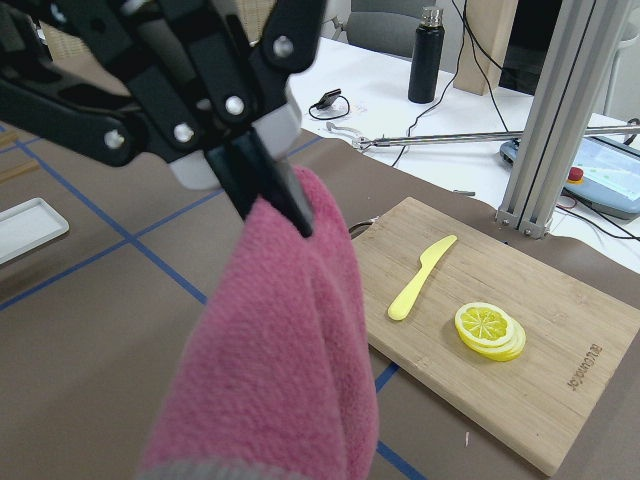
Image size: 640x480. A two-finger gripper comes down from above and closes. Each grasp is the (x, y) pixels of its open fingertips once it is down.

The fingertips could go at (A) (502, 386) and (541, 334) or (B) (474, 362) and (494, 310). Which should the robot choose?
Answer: B

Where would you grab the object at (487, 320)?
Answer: [[446, 319], [530, 353]]

